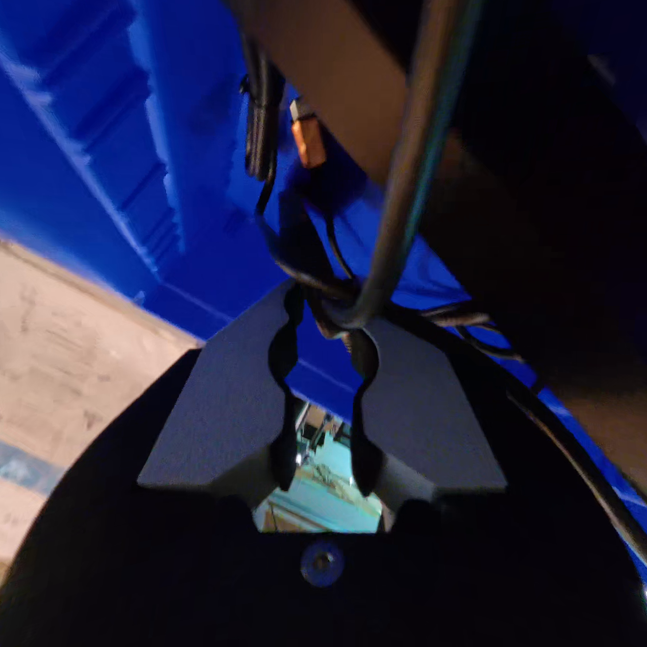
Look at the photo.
Q: What is the depth value of the point at column 3, row 86? Tell me briefly.
A: The depth is 6.1 cm.
Q: What is the depth value of the point at column 514, row 506? Tell me briefly.
A: The depth is 6.1 cm.
Q: What is the depth value of the point at column 29, row 331? Tell me briefly.
A: The depth is 36.2 cm.
